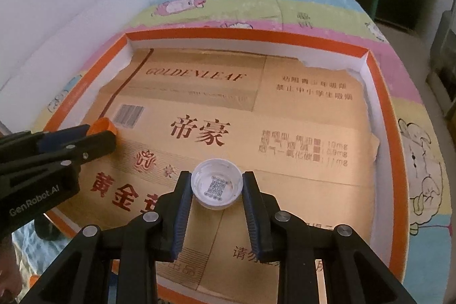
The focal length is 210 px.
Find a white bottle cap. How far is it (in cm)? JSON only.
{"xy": [215, 179], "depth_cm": 12.2}
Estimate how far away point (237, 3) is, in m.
0.336
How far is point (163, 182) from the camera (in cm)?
14.0
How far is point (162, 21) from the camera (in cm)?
32.7
